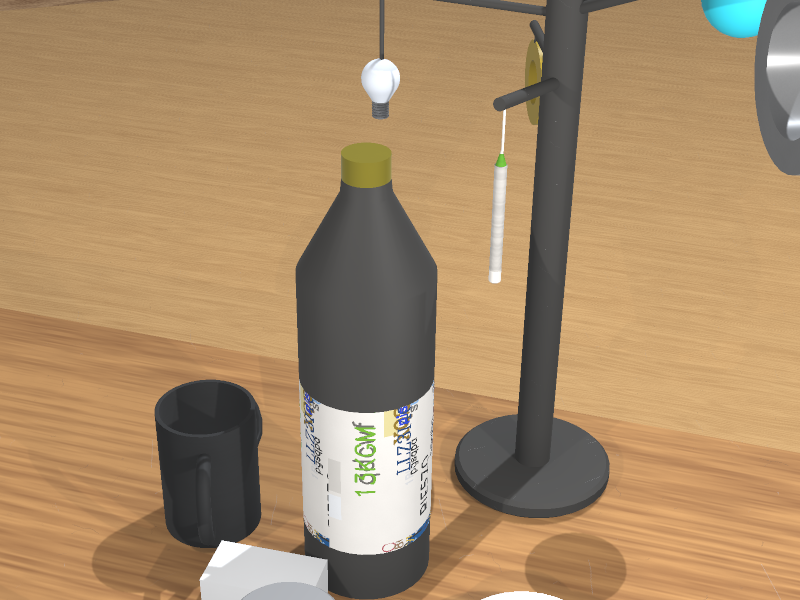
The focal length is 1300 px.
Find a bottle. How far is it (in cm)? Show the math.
Position in the image: (367, 384)
Endpoints: (299, 371), (434, 371)
Apparent size = 434 − 299 = 135 px
Physical size ≈ 8.5 cm
Depth = focal length × physical size ÷ apparent size = 1300 × 8.5 ÷ 135 = 81.9 cm
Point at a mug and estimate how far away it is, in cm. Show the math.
Position in the image: (209, 462)
Endpoints: (203, 380), (212, 547)
Apparent size = √((212 − 203)² + (547 − 380)²) = 167 px
Physical size ≈ 12.2 cm
Depth = focal length × physical size ÷ apparent size = 1300 × 12.2 ÷ 167 = 95.0 cm
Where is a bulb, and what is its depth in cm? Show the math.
Position in the image: (380, 85)
Endpoints: (380, 60), (380, 118)
Apparent size = 118 − 60 = 58 px
Physical size ≈ 4.0 cm
Depth = focal length × physical size ÷ apparent size = 1300 × 4.0 ÷ 58 = 89.7 cm
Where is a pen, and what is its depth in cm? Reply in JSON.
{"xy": [497, 219], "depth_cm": 80.9}
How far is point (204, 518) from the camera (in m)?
0.865
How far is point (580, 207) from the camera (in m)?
2.854
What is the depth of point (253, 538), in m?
0.935
